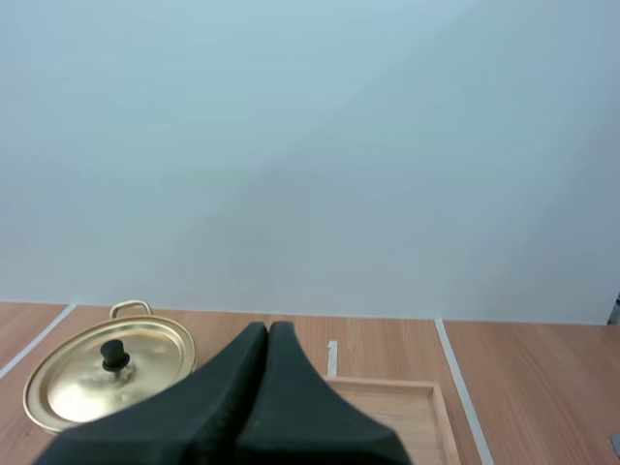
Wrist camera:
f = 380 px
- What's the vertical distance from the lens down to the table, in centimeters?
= 38.3
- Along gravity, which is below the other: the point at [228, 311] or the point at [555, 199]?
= point at [228, 311]
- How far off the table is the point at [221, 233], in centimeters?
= 14.3
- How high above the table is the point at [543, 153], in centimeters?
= 26.4
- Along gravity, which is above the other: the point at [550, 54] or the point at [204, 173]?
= point at [550, 54]
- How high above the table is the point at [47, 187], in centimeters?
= 21.4
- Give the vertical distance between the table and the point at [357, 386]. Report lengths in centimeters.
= 1.7
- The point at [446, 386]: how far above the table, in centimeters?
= 0.0
